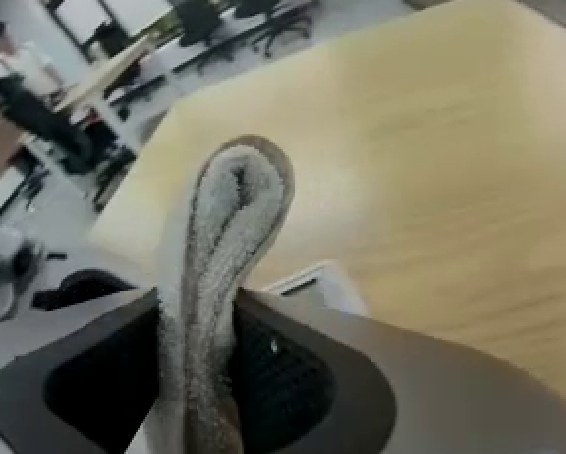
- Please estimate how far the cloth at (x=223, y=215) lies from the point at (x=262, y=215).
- Measured in 3D, the distance from the cloth at (x=223, y=215) to the point at (x=262, y=215) is 0.013 meters.
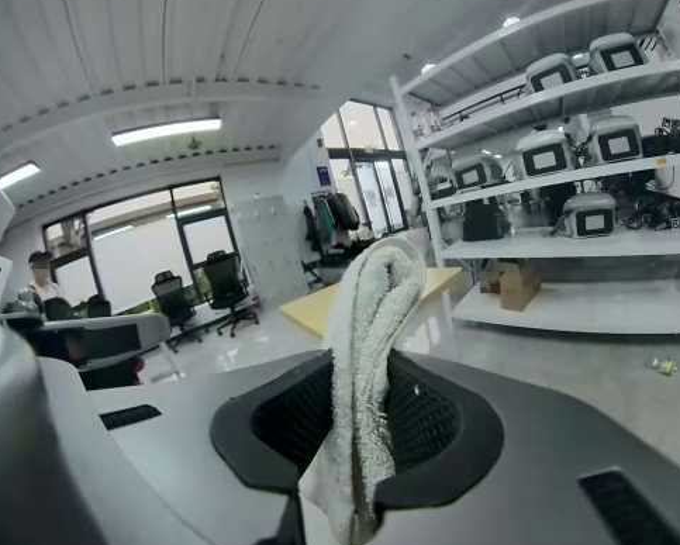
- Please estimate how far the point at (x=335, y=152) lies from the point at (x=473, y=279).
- Measured in 3D, the distance from the point at (x=335, y=152) to the point at (x=473, y=279) is 4.623 meters.
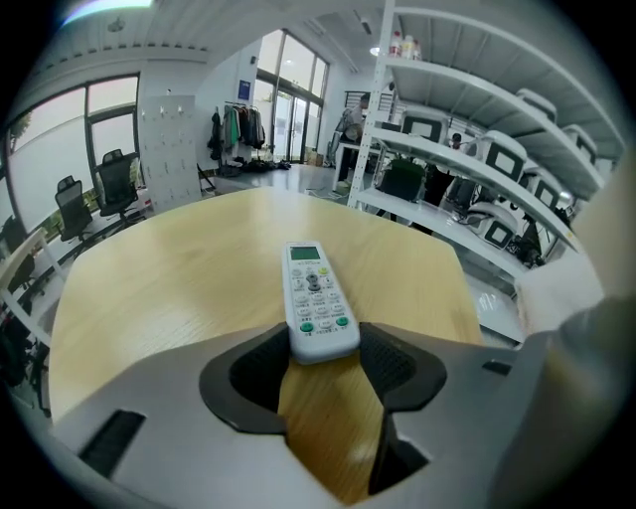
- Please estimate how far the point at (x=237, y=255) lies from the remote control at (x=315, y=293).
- Measured in 3D, the distance from the point at (x=237, y=255) to the remote control at (x=315, y=293) is 0.126 meters.
